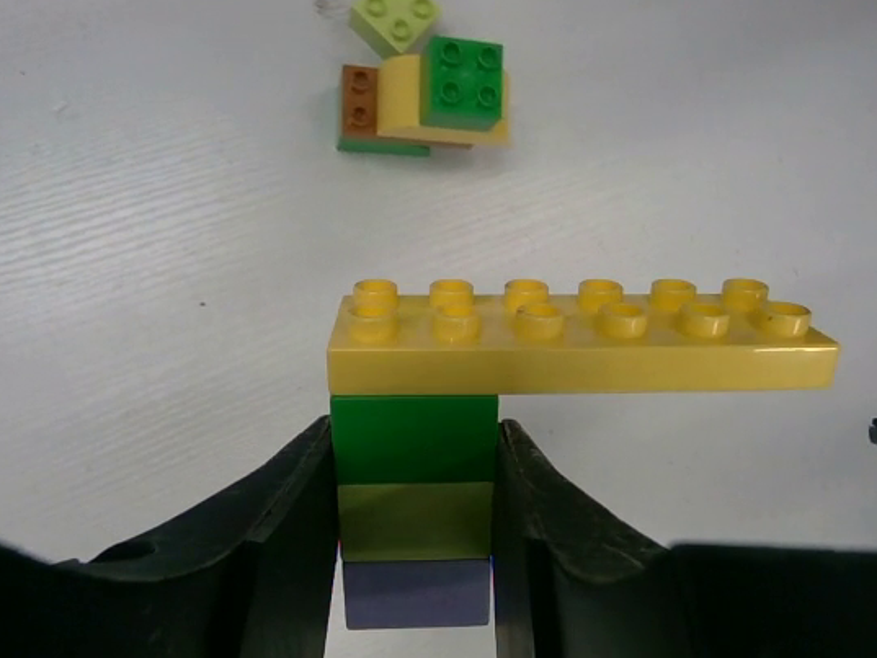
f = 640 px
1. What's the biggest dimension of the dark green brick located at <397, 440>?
3.1 cm
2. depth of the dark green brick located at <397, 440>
12.2 cm
